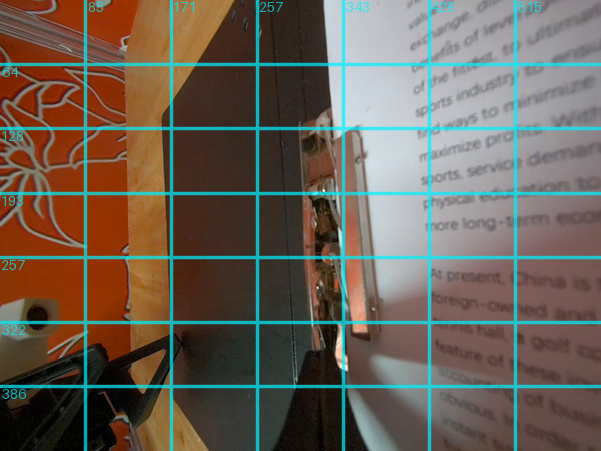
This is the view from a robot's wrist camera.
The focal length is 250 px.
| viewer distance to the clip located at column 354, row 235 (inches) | 3.7 |
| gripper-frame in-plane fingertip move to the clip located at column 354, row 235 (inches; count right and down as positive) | [+0.5, -1.6] |
